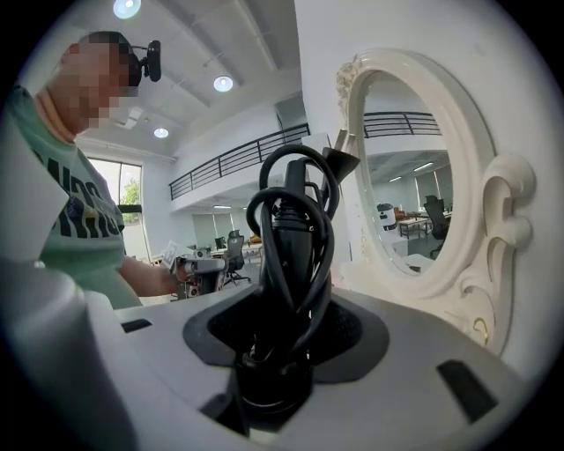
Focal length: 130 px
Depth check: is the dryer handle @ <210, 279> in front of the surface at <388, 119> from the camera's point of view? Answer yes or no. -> Yes.
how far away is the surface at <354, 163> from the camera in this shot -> About 0.3 ft.
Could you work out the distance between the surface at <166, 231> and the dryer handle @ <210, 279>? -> About 20.6 ft.
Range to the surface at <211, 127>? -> About 12.6 ft.
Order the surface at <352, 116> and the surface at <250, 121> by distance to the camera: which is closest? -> The surface at <352, 116>.
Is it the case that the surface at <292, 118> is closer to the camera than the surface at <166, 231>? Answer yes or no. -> Yes.
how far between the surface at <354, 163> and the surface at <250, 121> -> About 15.7 ft.
